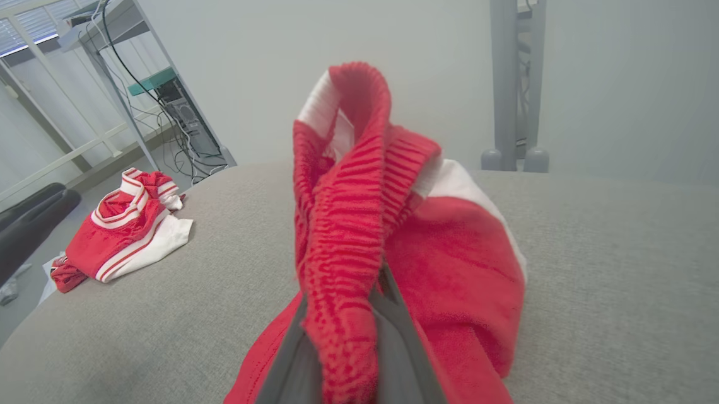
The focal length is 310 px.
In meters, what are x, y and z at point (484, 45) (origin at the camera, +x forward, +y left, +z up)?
(0.526, -0.198, 0.250)

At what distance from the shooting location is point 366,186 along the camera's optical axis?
3.38 inches

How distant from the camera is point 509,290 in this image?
0.144 meters

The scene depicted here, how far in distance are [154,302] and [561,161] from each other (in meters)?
0.659

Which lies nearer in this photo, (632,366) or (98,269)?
(632,366)

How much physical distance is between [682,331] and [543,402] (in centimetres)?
8.8

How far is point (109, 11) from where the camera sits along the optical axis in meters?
1.090

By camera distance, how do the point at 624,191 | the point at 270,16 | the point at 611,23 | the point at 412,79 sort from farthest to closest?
the point at 270,16, the point at 412,79, the point at 611,23, the point at 624,191

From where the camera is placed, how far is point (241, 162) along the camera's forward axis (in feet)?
3.904

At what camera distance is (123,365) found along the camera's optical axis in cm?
25.5

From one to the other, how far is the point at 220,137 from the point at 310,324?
1231mm

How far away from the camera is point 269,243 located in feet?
1.092

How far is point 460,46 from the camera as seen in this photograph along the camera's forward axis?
0.546 m

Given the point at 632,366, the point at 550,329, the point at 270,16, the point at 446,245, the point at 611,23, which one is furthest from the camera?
the point at 270,16

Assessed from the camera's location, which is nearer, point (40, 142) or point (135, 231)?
point (135, 231)

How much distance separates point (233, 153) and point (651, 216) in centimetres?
119.1

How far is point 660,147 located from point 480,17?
0.335m

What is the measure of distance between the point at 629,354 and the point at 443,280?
12.2cm

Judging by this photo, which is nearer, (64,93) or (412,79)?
(412,79)

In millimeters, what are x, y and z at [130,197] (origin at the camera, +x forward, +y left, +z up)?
(443, 340, 7)

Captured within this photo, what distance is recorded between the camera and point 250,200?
0.448 metres

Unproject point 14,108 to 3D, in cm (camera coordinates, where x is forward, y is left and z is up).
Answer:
(207.6, 247.2, 68.6)

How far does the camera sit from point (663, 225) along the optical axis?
0.744 feet
